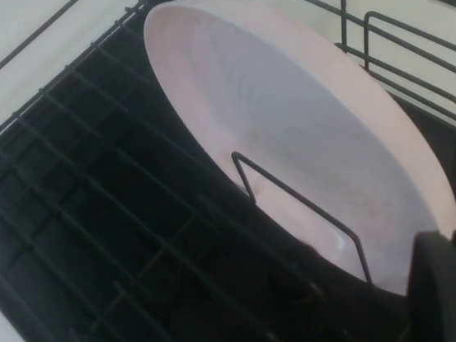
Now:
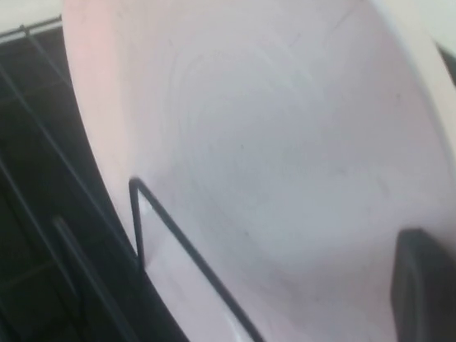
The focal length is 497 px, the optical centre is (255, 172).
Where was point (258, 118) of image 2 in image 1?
[302, 93]
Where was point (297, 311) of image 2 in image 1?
[368, 204]
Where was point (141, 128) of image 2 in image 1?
[219, 108]
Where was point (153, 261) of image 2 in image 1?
[259, 196]
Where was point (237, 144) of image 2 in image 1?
[293, 110]
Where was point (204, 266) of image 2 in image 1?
[295, 189]
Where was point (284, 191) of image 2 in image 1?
[335, 134]
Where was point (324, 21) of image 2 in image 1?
[326, 40]
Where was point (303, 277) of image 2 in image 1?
[365, 183]
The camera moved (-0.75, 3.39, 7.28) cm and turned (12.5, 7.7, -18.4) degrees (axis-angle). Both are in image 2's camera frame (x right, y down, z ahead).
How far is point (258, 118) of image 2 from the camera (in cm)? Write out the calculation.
In image 1: (302, 93)
Lens distortion: small
Corrected for the turn = (302, 93) rotated by (-12.5, -7.7, 18.4) degrees = (241, 209)
Shift in y = 209 - 118 = 91 px
Pixels from centre = 209 - 172 = 37 px
Depth = (focal length * move down - pixels from centre * move ahead) / shift = (497 * 3.39 - 37 * 7.28) / 91 = (1684.83 - 269.36) / 91 = 1415.47 / 91 = 15.6 cm
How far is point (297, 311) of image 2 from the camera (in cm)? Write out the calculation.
In image 1: (368, 204)
Lens distortion: small
Corrected for the turn = (368, 204) rotated by (-12.5, -7.7, 18.4) degrees = (270, 338)
Shift in x = 270 - 297 = -27 px
Pixels from centre = 270 - 255 = 15 px
Depth = (focal length * move right - pixels from centre * move ahead) / shift = (497 * (-0.75) - 15 * 7.28) / (-27) = (-372.75 - 109.2) / (-27) = -481.95 / (-27) = 17.8 cm
